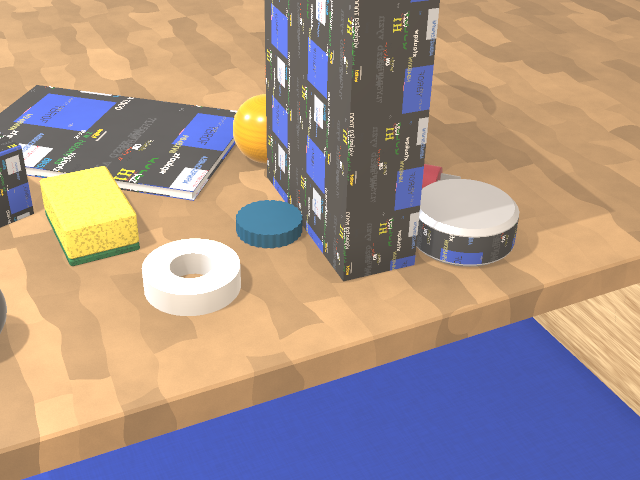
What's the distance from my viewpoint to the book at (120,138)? 836 mm, roughly.
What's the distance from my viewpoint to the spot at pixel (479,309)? 649 mm, roughly.
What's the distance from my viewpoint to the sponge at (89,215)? 674 mm, roughly.
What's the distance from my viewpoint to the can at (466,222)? 676 mm, roughly.
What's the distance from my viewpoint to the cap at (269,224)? 709 mm, roughly.
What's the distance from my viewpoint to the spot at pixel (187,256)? 663 mm, roughly.
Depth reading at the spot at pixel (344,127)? Close to 604 mm.
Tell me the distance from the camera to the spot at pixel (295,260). I'd estimate 690 mm.
